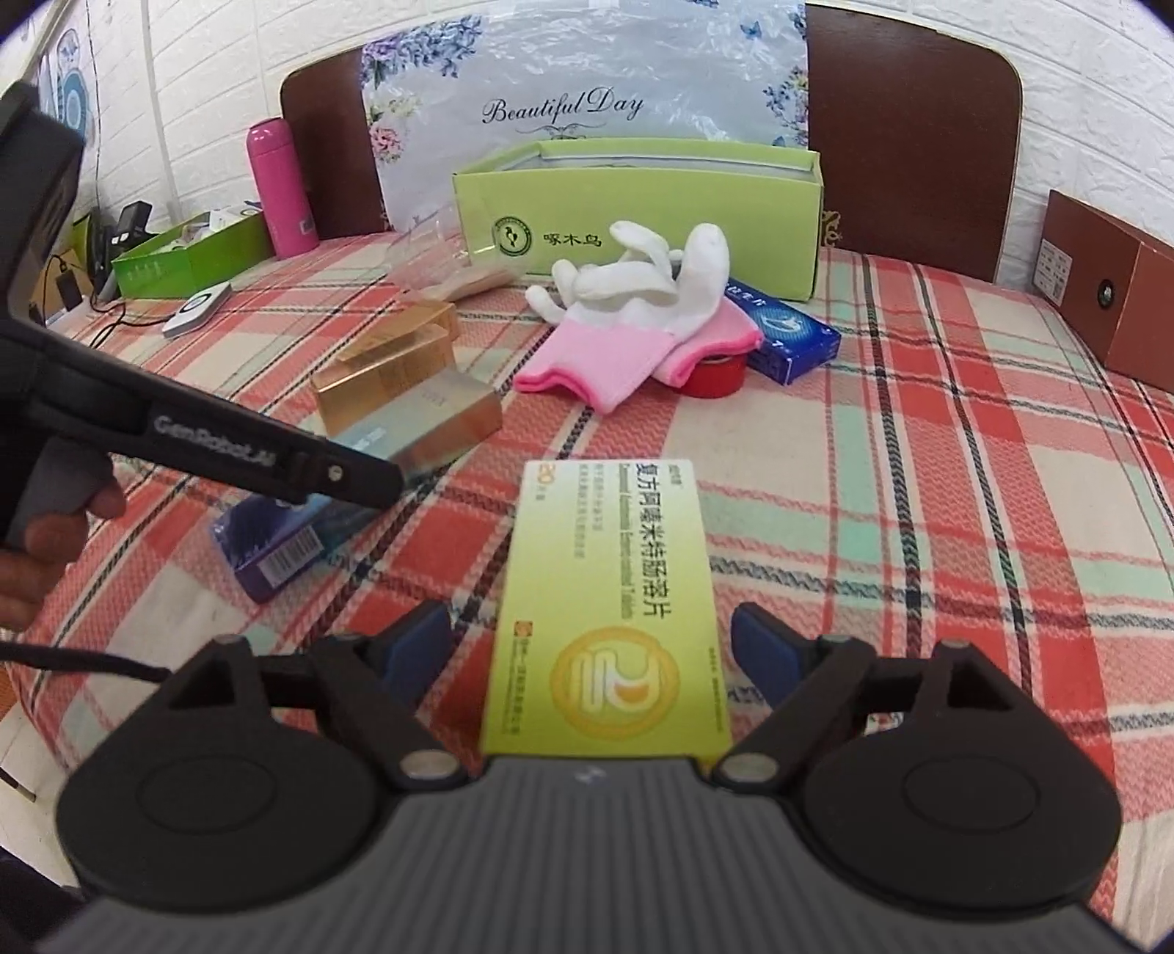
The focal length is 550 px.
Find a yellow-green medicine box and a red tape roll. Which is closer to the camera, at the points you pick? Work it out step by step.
Yellow-green medicine box: at (610, 617), depth ≈ 15.8 cm
Red tape roll: at (716, 375), depth ≈ 27.2 cm
Compare the depths: 15.8 < 27.2
Answer: yellow-green medicine box
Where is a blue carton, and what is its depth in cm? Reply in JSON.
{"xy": [786, 331], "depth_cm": 29.4}
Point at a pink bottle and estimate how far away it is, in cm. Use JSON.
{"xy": [279, 188], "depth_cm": 54.7}
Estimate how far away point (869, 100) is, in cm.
35.5
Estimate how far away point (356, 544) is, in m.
0.21
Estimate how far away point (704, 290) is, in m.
0.27
